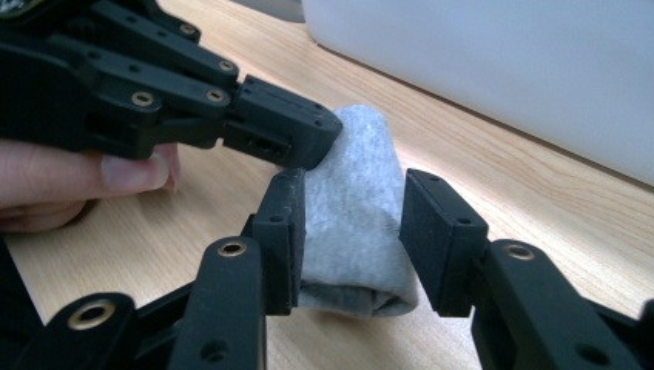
[request] Compute the depth of the surface at 478,241 in camera coordinates.
[reply] That's 6.8 centimetres.
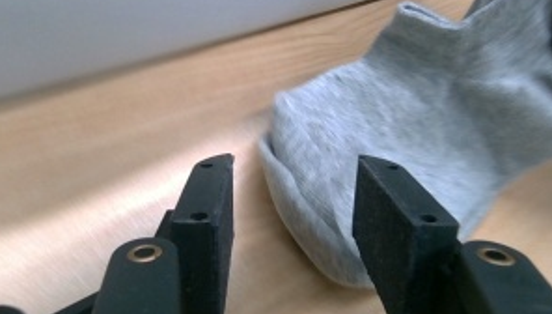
[request] Compute the depth of the surface at 163,202 in camera coordinates.
[reply] That's 12.4 centimetres.
